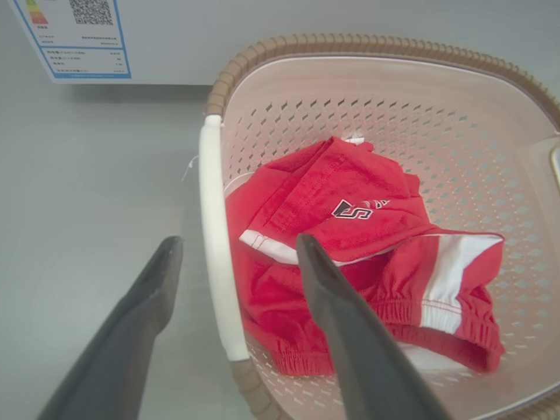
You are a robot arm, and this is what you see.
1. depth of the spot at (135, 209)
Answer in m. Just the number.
0.260
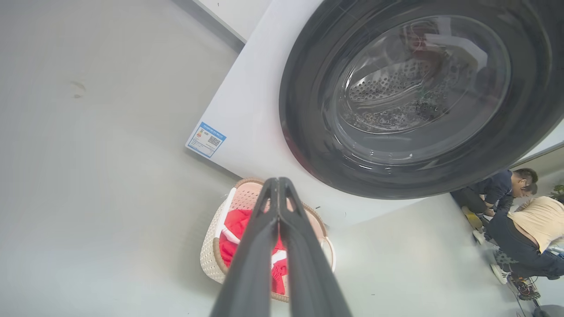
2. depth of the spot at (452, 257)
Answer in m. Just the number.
1.503
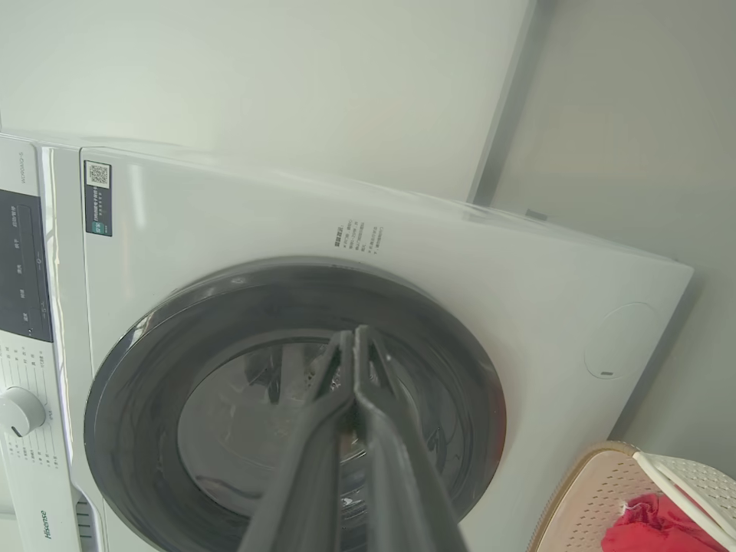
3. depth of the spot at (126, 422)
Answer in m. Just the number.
0.361
